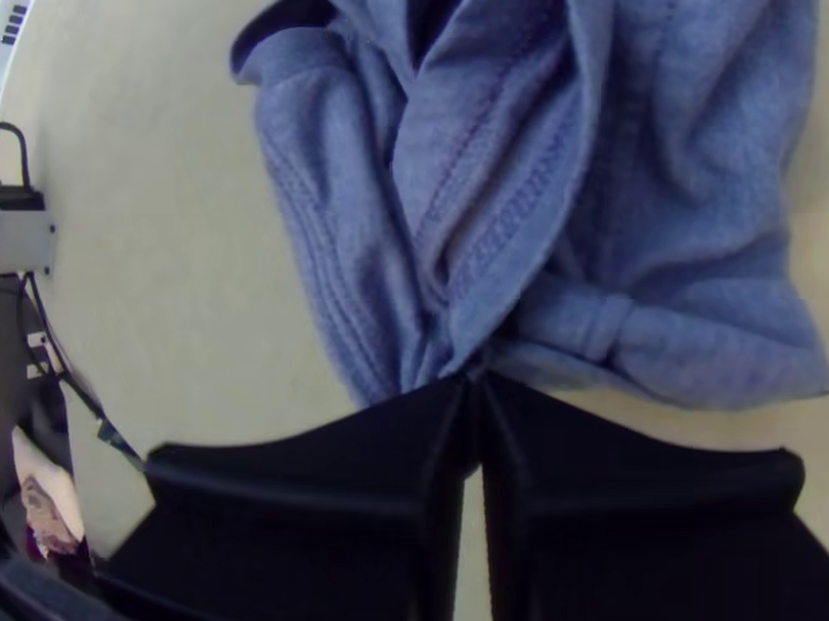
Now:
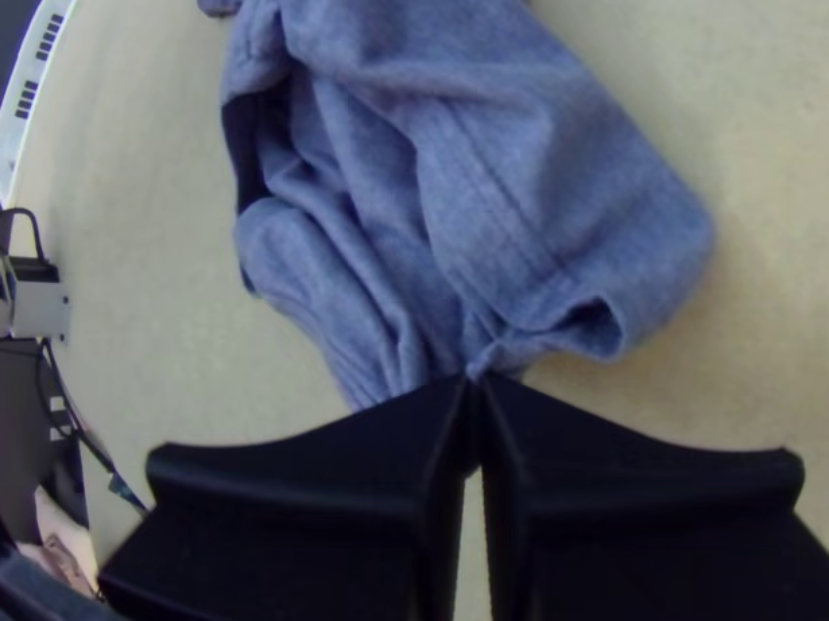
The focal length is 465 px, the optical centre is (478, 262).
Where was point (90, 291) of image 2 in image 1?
[82, 218]
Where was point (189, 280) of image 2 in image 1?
[202, 201]
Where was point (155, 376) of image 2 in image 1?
[155, 310]
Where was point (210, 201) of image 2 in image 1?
[233, 108]
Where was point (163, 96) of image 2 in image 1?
[178, 1]
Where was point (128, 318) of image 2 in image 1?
[125, 246]
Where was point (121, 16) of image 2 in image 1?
out of view
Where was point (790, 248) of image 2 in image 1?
out of view
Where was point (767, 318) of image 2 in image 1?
out of view
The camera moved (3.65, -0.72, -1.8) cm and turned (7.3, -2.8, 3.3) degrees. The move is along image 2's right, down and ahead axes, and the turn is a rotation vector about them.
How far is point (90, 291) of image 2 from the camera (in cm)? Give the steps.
Match in image 1: (82, 218)
Lens distortion: too large to triangulate
Depth by eye ≈ 28.2 cm
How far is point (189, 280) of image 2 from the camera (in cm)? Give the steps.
Match in image 1: (202, 201)
Lens distortion: too large to triangulate
Depth by eye ≈ 23.3 cm
